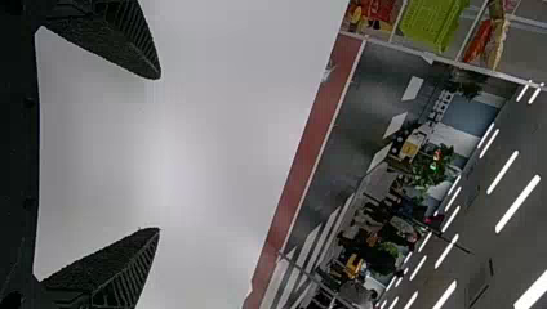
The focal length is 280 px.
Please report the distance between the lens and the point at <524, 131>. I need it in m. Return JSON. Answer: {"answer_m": 6.61}
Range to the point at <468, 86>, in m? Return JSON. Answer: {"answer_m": 8.62}
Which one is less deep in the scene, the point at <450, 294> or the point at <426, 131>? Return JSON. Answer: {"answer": "point at <450, 294>"}
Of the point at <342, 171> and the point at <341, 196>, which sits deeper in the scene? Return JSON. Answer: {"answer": "point at <341, 196>"}
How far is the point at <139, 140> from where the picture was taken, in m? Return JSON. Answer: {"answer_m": 0.24}
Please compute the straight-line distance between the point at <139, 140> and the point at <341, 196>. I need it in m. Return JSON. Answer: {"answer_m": 4.98}
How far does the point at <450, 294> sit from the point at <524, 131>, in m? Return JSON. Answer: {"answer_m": 4.36}
